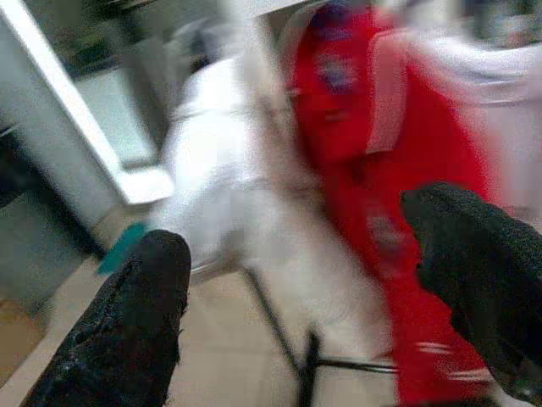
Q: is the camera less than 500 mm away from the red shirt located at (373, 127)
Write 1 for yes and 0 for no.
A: 1
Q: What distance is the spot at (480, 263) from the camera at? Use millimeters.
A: 71 mm
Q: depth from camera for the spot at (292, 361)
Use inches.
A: 31.1 in
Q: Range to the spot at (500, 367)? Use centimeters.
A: 6.7 cm
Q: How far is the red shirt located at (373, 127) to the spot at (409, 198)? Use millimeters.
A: 219 mm
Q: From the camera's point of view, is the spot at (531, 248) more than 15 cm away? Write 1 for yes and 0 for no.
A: 0
